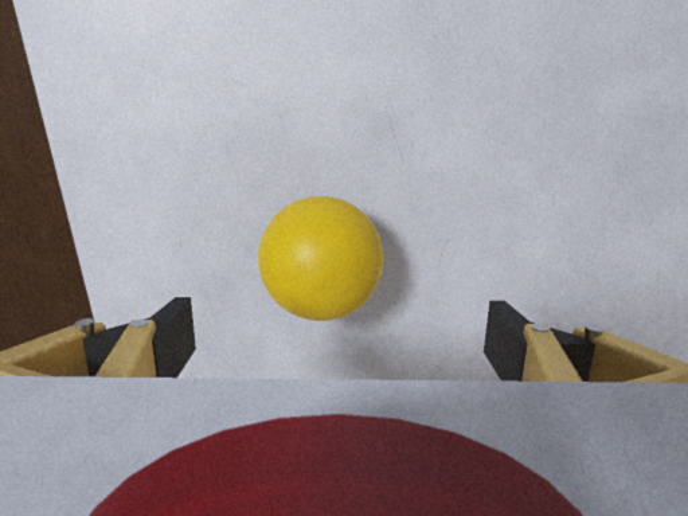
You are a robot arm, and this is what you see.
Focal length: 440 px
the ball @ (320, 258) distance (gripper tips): 6 centimetres.
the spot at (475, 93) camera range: 24 centimetres.
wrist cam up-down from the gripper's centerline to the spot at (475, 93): Up 8 centimetres.
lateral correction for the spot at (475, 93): Right 7 centimetres.
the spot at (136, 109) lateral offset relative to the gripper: Left 11 centimetres.
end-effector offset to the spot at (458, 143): Right 7 centimetres, up 6 centimetres, forward 12 centimetres.
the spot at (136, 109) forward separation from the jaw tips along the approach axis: 12 centimetres.
